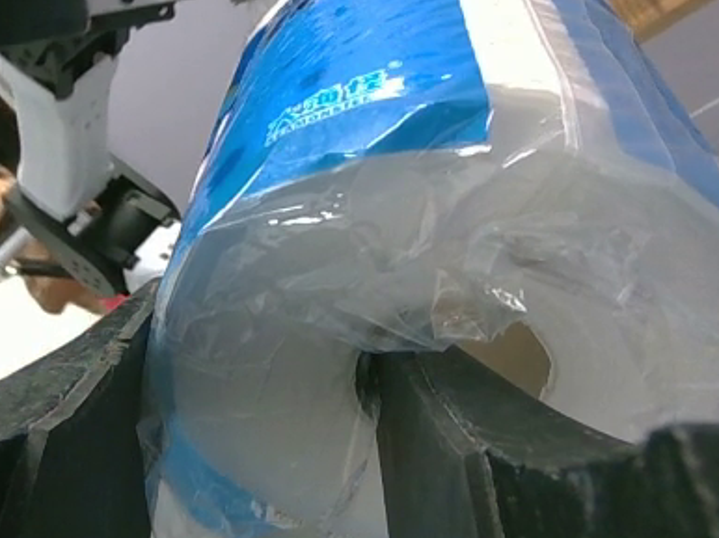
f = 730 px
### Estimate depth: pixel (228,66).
Looks like 73.9 centimeters.

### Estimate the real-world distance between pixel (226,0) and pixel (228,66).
They're about 7.0 centimeters apart.

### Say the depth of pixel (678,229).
Around 9.9 centimeters.

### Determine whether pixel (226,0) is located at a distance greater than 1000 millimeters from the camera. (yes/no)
No

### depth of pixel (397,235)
About 9.7 centimeters.

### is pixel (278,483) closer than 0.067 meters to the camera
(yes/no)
No

